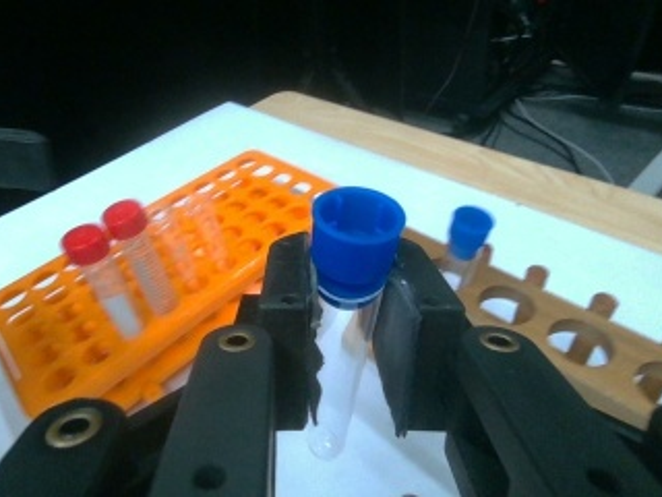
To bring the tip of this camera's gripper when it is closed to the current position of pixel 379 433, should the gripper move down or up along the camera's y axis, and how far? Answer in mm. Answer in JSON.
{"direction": "down", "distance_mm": 94}

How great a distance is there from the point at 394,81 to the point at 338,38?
0.785 feet

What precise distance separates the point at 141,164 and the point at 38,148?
0.330 metres

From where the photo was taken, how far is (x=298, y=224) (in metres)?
0.312

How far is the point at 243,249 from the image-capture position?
30.2 cm

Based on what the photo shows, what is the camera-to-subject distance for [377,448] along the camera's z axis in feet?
0.792

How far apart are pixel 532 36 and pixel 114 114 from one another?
4.882ft

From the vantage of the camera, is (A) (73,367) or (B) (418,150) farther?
(B) (418,150)

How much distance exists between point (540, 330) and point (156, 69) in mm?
1206

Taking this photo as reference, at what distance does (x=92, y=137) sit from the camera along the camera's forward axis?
1.029 m

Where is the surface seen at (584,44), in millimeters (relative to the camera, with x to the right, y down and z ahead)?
(894, -723, 1654)

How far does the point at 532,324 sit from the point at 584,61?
1812 mm

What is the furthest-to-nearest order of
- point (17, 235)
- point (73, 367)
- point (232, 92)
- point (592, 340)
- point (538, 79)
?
1. point (538, 79)
2. point (232, 92)
3. point (17, 235)
4. point (73, 367)
5. point (592, 340)

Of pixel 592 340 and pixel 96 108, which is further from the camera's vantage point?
pixel 96 108

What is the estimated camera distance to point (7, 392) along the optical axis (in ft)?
0.931

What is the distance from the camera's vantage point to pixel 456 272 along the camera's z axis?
0.203m

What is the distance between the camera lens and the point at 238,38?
1360mm

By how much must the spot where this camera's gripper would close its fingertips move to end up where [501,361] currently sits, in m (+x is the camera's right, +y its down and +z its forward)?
(0.024, 0.010, -0.047)

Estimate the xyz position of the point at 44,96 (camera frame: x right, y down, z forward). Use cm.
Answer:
(-61.2, -32.5, 91.0)

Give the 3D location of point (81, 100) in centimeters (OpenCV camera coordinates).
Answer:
(-57.1, -33.9, 98.3)

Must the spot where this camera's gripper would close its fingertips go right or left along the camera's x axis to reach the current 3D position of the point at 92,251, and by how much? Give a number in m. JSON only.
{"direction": "left", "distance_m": 0.112}

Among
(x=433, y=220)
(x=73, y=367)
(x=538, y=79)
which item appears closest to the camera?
(x=73, y=367)

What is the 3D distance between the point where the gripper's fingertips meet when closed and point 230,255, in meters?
0.187

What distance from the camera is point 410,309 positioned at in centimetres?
7.6

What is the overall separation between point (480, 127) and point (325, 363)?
1746mm

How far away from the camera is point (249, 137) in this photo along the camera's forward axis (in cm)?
51.5
